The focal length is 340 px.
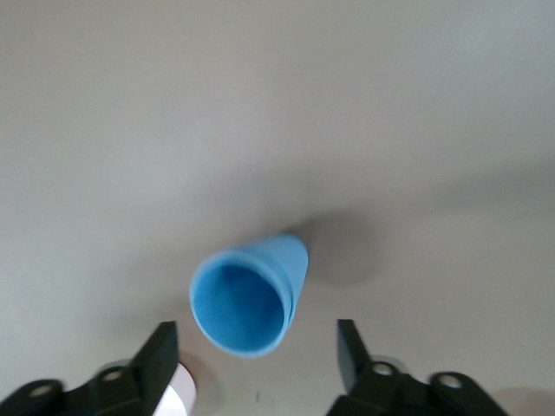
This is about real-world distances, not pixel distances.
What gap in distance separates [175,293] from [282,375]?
168mm

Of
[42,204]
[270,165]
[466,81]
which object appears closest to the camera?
[466,81]

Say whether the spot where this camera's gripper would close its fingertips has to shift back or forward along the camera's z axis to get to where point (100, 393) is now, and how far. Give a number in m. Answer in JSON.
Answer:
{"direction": "back", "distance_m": 0.064}

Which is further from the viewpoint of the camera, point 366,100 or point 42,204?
point 42,204

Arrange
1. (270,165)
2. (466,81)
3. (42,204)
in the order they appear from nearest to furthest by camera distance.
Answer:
(466,81) → (270,165) → (42,204)

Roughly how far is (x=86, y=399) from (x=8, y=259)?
502 millimetres

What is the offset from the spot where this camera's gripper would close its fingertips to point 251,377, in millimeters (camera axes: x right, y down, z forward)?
(-26, 156, 264)

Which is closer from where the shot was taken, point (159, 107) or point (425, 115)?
point (425, 115)

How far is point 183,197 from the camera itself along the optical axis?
1.263ft

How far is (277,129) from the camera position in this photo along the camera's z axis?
13.13 inches

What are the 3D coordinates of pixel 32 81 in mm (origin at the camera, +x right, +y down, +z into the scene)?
(-291, -151, 391)

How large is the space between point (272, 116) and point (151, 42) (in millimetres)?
146

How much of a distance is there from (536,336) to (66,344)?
23.98 inches

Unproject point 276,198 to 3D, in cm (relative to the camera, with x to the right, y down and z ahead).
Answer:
(-0.4, -1.1, 35.6)

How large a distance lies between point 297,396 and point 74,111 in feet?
1.441

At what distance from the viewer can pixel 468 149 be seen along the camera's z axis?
286mm

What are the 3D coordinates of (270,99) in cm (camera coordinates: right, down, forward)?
(-0.9, -10.7, 32.5)

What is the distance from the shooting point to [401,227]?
324 mm

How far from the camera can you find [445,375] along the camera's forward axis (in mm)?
103

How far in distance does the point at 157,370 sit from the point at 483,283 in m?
0.303

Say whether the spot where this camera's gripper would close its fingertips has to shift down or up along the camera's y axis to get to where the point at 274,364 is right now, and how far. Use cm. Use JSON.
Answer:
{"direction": "down", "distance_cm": 13.2}

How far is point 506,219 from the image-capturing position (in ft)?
0.953

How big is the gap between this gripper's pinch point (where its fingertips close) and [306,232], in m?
0.199

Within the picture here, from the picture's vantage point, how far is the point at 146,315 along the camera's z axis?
44.4 cm

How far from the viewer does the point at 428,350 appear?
0.351 meters

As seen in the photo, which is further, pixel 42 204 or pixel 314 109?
pixel 42 204

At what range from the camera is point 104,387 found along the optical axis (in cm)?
10.3
